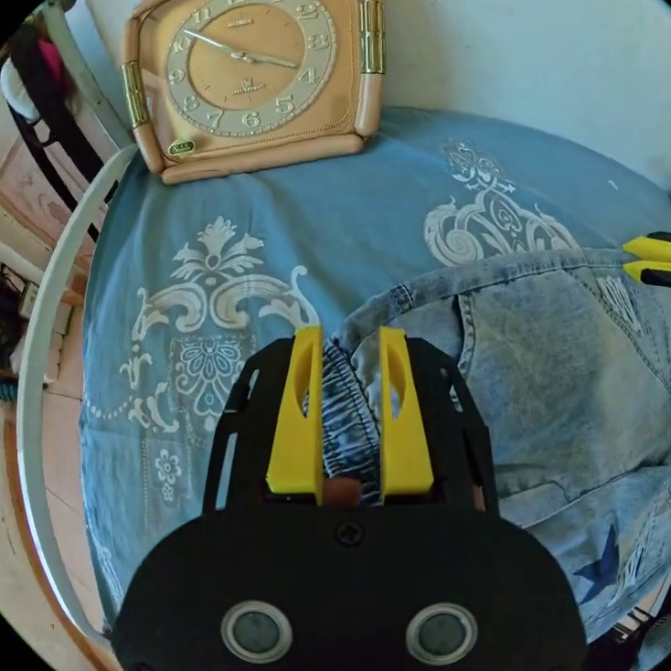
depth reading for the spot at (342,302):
24.4 centimeters.
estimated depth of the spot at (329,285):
25.1 centimeters.
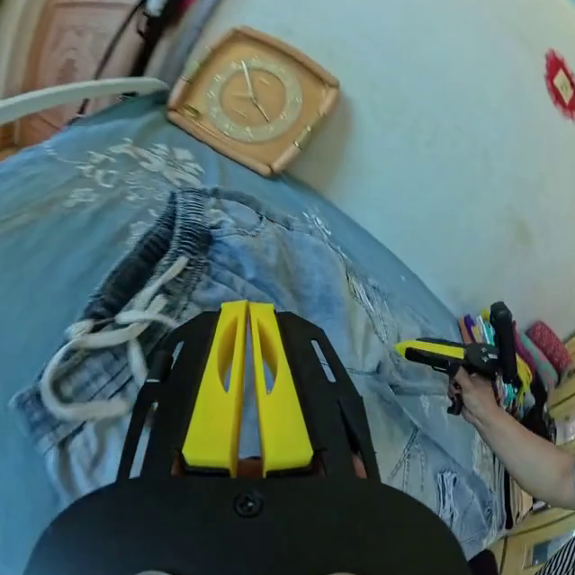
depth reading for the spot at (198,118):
54.9 centimeters.
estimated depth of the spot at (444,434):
46.2 centimeters.
